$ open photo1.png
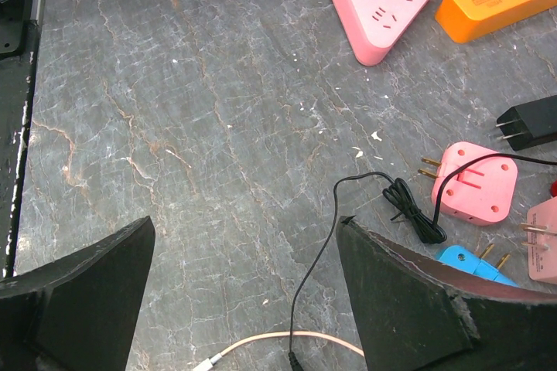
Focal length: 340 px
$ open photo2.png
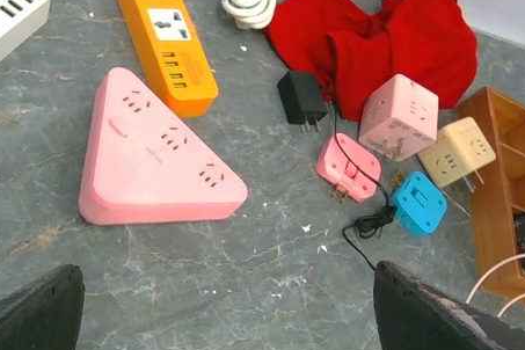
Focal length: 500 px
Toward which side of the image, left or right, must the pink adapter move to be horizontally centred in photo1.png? left
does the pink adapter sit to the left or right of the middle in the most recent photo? left
